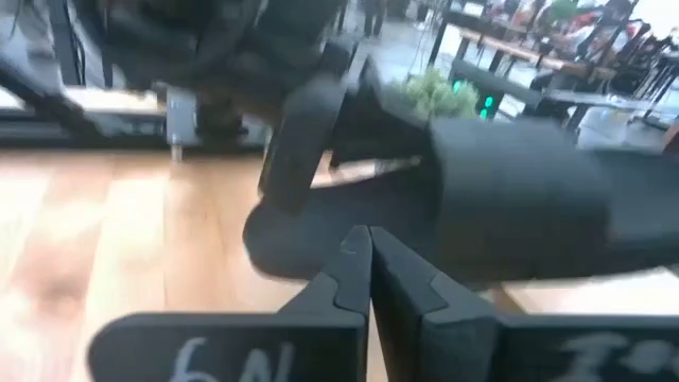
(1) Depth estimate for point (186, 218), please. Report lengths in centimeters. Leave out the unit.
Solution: 31.4
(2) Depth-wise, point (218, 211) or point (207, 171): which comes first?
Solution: point (218, 211)
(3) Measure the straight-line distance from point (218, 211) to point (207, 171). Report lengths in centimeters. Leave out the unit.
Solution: 7.6
